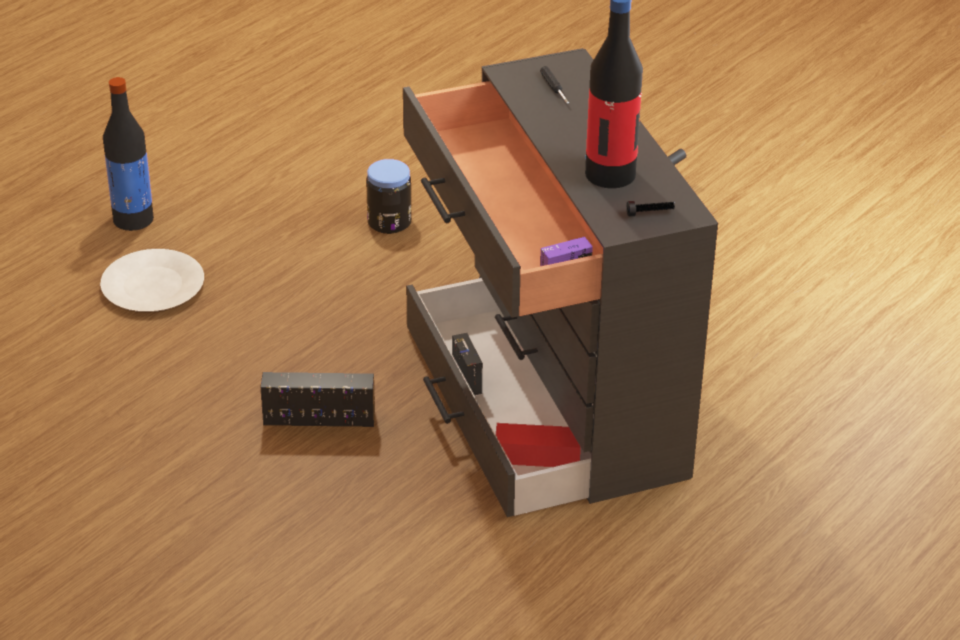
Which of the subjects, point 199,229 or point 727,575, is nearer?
point 727,575

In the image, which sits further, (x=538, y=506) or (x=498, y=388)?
(x=498, y=388)

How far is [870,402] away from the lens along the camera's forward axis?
3.430 meters

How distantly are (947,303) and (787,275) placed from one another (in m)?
0.288

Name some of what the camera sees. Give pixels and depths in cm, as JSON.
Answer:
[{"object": "bolt", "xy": [647, 207], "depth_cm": 297.2}]

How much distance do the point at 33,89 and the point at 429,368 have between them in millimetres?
1220

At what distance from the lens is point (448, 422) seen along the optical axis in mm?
3306

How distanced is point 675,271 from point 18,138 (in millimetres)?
1615

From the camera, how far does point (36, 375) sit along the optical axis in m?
3.465

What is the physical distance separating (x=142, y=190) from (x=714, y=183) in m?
1.089

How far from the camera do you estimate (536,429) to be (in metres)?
3.288

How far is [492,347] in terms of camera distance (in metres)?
3.523

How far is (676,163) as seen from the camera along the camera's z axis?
3.884 m

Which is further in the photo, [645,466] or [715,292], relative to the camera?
[715,292]

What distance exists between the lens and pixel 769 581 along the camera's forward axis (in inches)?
122.08

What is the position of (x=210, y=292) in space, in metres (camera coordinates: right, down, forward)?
(-0.482, -0.049, 3.650)

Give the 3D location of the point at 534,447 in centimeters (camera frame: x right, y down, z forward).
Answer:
(8.7, 20.4, 326.1)

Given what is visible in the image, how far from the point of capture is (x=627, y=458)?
3.197 metres
